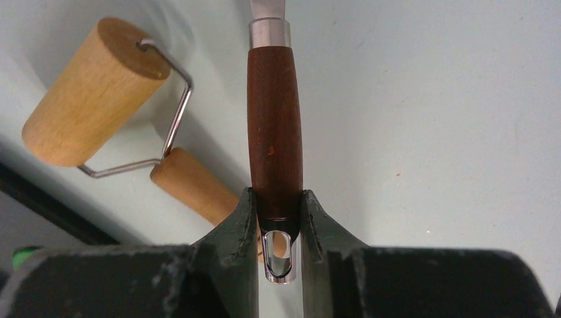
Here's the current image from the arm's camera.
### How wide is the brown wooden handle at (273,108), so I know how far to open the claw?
22 mm

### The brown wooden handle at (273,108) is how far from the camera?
117 mm

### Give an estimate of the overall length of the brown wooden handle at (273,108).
73 mm

